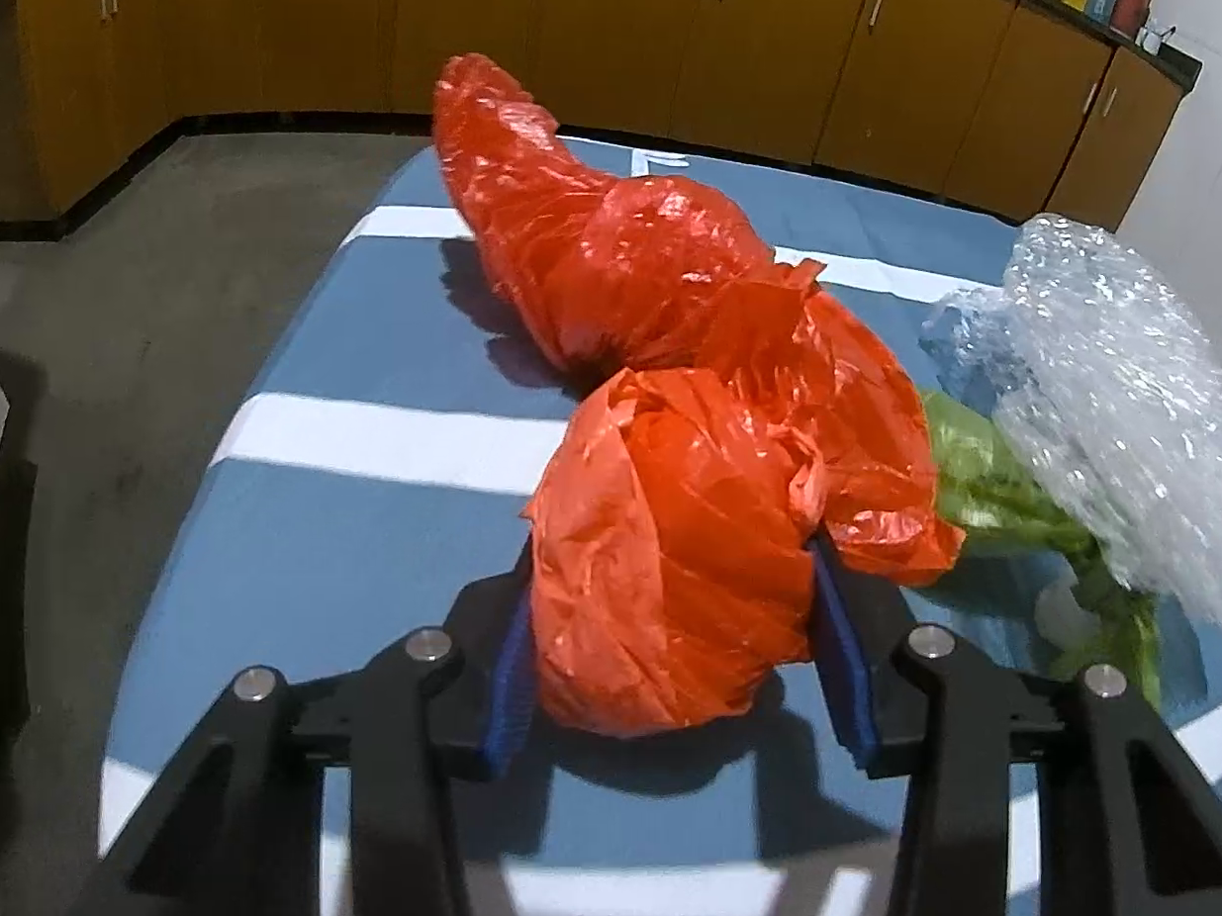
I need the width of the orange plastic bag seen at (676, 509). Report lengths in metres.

roughly 0.046 m

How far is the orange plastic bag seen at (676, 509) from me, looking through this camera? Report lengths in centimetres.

roughly 9.2 cm

